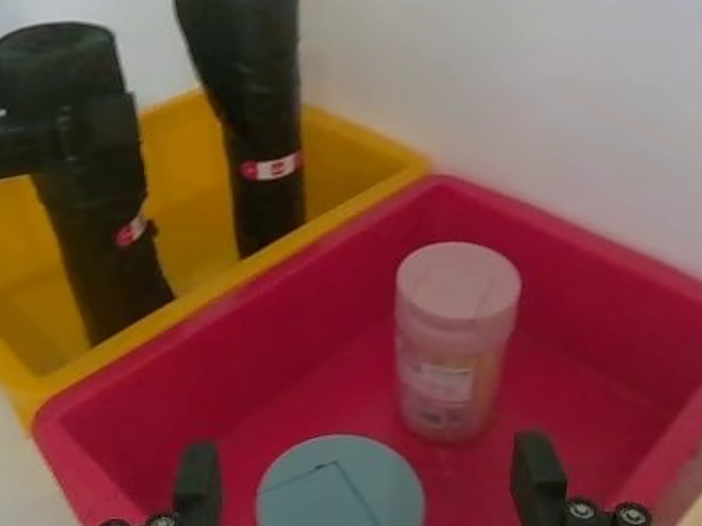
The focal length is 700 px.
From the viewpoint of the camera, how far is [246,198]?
0.38 meters

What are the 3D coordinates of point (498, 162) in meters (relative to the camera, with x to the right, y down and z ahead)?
(0.075, -0.051, 0.361)

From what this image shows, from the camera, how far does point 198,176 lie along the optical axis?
18.22 inches

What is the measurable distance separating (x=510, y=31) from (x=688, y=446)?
0.642 feet

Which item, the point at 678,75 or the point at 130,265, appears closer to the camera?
the point at 678,75

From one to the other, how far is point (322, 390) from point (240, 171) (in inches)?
4.74

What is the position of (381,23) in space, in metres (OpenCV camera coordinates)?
(0.016, -0.126, 0.375)

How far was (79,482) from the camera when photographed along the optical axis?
0.22 meters

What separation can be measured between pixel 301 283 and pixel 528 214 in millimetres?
116

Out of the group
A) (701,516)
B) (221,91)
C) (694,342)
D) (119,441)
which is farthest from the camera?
(221,91)

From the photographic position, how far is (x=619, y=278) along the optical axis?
12.26 inches

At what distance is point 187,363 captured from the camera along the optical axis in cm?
27.8

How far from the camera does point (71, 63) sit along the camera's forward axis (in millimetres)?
266

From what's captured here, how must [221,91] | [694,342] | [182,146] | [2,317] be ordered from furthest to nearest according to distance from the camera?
[182,146] → [2,317] → [221,91] → [694,342]

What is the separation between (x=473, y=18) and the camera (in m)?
0.34

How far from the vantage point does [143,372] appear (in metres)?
0.26

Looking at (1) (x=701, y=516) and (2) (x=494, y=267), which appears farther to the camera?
(2) (x=494, y=267)

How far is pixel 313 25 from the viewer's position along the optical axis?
410mm

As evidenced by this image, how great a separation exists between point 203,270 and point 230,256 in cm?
1.9

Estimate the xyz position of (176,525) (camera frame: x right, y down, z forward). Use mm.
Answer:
(-37, 56, 144)

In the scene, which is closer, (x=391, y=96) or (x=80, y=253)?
(x=80, y=253)

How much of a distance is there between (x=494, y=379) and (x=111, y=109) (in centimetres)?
19.2

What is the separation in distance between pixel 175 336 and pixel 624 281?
0.20 m
